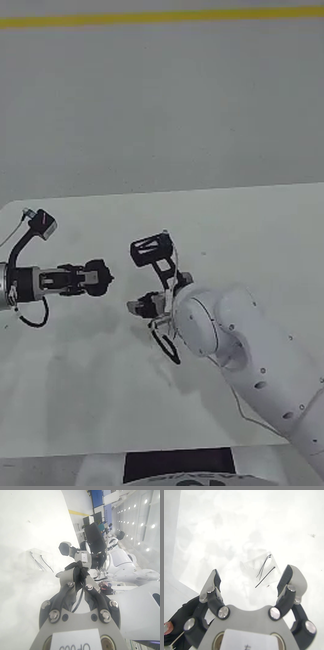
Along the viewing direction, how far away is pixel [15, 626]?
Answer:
Estimated at 212 millimeters.
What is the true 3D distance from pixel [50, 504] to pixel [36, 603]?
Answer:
Just about 542 millimeters.
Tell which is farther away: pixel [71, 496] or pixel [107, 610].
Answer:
Pixel [71, 496] is the more distant one.
